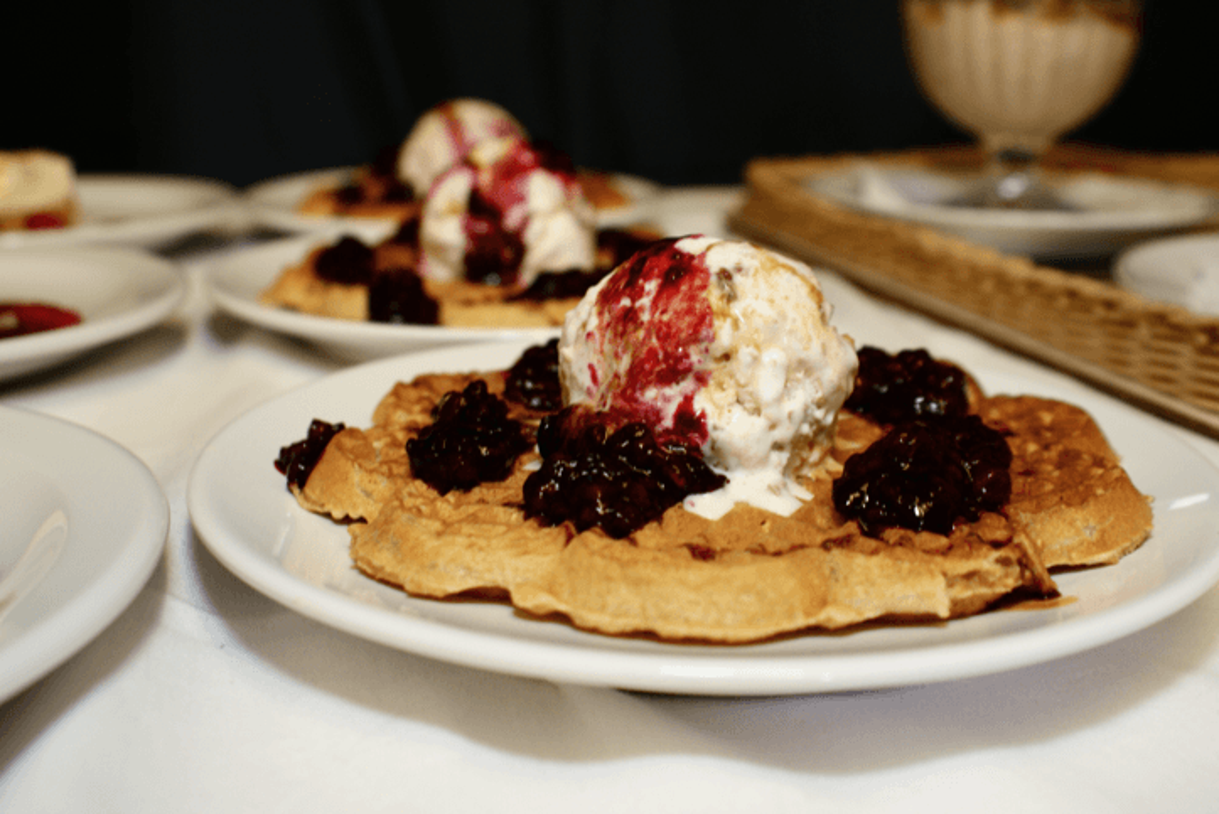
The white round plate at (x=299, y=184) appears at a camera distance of 0.767 metres.
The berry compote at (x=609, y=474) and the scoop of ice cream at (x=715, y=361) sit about 0.040 metres from each other.
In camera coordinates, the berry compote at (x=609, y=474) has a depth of 0.299 metres.
